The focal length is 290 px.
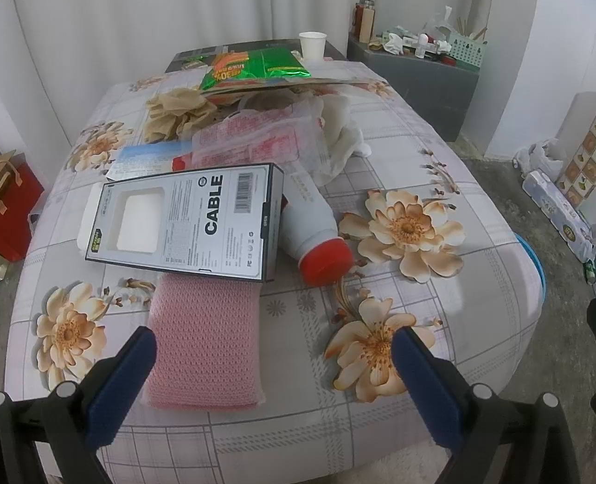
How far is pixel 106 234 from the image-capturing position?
0.22 m

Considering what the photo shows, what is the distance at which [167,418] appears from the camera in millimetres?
160

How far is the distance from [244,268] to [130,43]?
1.10m

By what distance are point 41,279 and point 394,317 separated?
0.36 metres

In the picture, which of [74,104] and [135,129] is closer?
[135,129]

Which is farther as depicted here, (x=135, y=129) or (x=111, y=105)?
(x=111, y=105)

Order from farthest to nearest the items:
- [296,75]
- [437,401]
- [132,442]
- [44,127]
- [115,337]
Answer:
[44,127]
[296,75]
[115,337]
[132,442]
[437,401]

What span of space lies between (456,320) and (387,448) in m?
0.12

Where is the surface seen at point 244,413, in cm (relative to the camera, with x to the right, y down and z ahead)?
(-3.4, 11.9, 16.9)

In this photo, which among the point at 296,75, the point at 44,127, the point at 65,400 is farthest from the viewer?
the point at 44,127

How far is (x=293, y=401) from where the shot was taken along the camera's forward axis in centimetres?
17.6

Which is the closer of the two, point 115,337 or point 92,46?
point 115,337

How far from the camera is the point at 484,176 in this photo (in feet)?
3.55

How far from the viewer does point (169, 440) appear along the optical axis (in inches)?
5.96

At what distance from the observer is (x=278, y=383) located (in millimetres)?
183

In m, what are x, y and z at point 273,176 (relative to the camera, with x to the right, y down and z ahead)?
(-0.016, -0.044, 0.187)

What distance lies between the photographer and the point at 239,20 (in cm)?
78.4

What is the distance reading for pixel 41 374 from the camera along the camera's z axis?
0.16 m

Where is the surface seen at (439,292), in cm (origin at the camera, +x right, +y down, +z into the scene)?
(12.6, 4.3, 22.6)

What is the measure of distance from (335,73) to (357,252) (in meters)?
0.42

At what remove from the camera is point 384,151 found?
338 mm

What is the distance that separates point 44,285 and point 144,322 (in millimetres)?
144

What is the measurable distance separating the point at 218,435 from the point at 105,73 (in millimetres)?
1239
